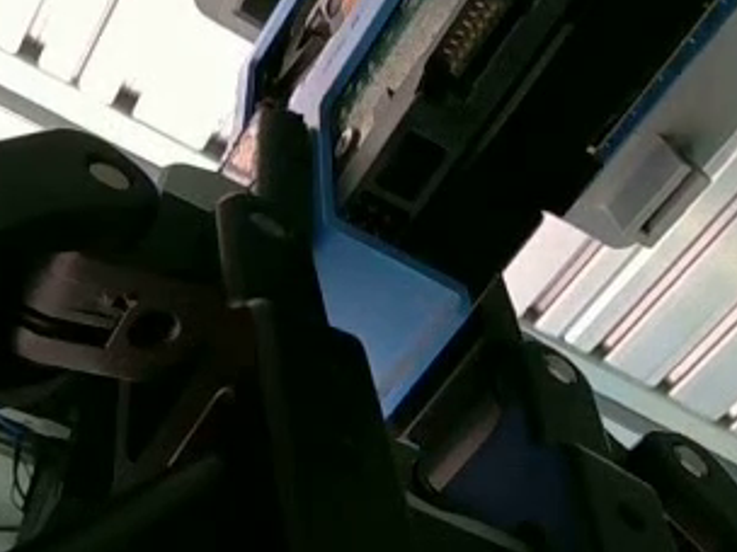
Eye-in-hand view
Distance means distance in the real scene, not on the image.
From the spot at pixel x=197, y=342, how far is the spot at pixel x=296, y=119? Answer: 0.06 m.
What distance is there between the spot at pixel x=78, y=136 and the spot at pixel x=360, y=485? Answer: 0.06 m.
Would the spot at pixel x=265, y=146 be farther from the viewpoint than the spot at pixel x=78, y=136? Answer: Yep.
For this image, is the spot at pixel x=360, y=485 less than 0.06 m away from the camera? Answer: Nope.
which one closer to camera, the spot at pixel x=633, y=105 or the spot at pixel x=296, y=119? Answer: The spot at pixel x=633, y=105.
